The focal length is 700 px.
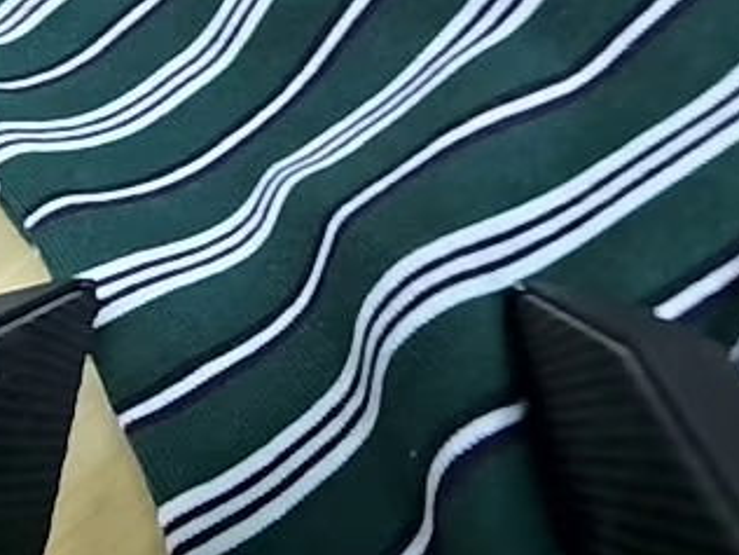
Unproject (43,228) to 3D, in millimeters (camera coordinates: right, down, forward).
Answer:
(-57, -9, 118)

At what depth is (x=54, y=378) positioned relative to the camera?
8.2cm

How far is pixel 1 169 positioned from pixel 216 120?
0.164 feet

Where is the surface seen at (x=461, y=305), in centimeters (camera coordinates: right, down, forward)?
(1.1, 0.3, 9.3)

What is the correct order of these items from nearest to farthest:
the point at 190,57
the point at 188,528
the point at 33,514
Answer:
the point at 33,514
the point at 188,528
the point at 190,57

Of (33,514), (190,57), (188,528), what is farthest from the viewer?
(190,57)

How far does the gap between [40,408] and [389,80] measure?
7.2cm

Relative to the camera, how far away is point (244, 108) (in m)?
0.122

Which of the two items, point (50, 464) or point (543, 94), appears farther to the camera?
point (543, 94)

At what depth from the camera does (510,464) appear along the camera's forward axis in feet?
0.269

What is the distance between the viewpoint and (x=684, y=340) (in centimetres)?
7.4

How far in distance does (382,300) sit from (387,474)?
2.2cm

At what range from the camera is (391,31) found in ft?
0.387

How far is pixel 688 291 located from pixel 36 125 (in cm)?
12.4

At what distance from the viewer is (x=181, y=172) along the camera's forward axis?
119mm

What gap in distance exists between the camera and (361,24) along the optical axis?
4.95 inches

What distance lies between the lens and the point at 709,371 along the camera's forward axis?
0.231 feet

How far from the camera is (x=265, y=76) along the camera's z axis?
0.125m

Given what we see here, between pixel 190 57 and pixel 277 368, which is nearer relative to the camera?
pixel 277 368

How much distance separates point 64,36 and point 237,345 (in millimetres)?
99

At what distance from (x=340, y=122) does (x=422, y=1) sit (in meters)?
0.025

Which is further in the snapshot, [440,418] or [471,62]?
[471,62]

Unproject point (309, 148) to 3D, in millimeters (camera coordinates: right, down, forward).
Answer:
(-10, -21, 114)
